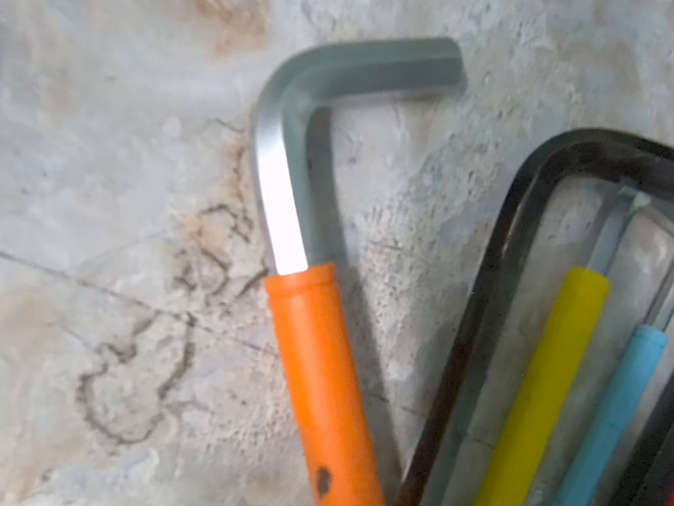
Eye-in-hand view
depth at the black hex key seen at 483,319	10 centimeters
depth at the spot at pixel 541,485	11 centimeters
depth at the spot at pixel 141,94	9 centimeters
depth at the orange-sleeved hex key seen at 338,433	8 centimeters
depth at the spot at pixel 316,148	9 centimeters
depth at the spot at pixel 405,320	10 centimeters
